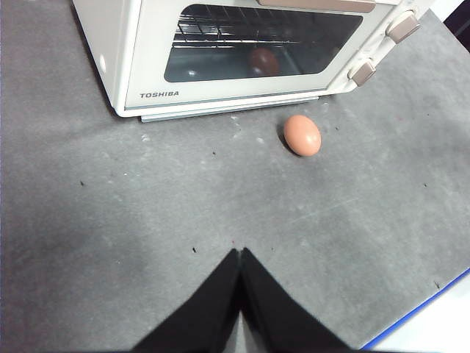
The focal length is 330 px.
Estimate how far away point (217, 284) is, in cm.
9.3
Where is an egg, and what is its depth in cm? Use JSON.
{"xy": [302, 136], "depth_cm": 43.3}
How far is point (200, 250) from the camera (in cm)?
33.2
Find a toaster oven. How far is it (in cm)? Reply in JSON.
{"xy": [172, 58], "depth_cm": 30.1}
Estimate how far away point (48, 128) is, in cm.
33.3
